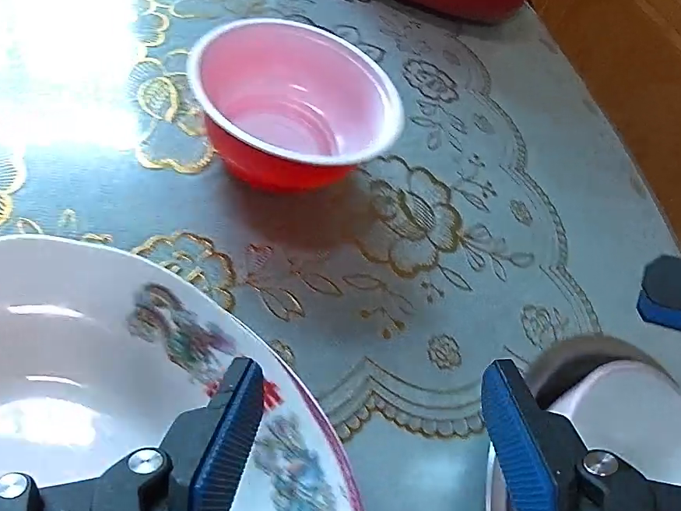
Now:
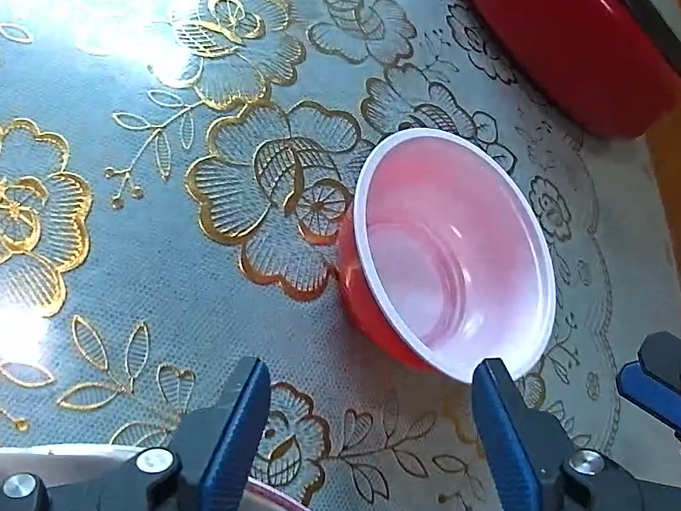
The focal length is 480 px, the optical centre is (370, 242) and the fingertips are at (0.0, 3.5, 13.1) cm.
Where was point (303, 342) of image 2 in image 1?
[198, 201]
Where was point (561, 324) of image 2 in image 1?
[463, 163]
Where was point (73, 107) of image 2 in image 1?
[4, 99]
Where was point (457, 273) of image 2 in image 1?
[314, 115]
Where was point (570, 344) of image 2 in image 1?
[479, 179]
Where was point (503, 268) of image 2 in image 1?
[355, 104]
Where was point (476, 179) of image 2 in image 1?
[306, 45]
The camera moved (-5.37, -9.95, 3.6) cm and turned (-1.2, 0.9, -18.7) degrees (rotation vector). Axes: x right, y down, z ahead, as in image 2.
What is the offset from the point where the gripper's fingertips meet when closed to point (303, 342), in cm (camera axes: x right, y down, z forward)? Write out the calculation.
In image 1: (198, 201)
Lens distortion: small
With the camera's turn undone = (198, 201) rotated by (1.2, -0.9, 18.7) degrees = (213, 136)
Shift in y = 136 - 342 = -206 px
Pixels from centre = 136 - 242 = -106 px
Depth = (focal length * move down - pixels from centre * move ahead) / shift = (480 * (-9.95) - (-106) * 3.6) / (-206) = (-4776 - (-381.6)) / (-206) = -4394.4 / (-206) = 21.3 cm
Right of the camera = (x - centre x) * depth / focal length = (303 - 370) * 21.3 / 480 = -3.0 cm
Down from the camera = (y - centre y) * depth / focal length = (342 - 242) * 21.3 / 480 = 4.4 cm
From the fingertips = (right, down, depth) - fingertips = (-3.0, 4.4, 21.3) - (0.0, 3.5, 13.1) = (-3.0, 0.9, 8.2) cm
If I closed now, would that point be between the fingertips? no
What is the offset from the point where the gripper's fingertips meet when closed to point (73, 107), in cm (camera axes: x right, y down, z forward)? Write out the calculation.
In image 1: (4, 99)
Lens distortion: too large to triangulate
Estimated depth: about 17.8 cm
Right of the camera: about -13.3 cm
Down from the camera: about -6.1 cm
From the fingertips = (right, down, depth) - fingertips = (-13.3, -6.1, 17.8) - (0.0, 3.5, 13.1) = (-13.3, -9.6, 4.7) cm
If I closed now, would that point be between the fingertips? no
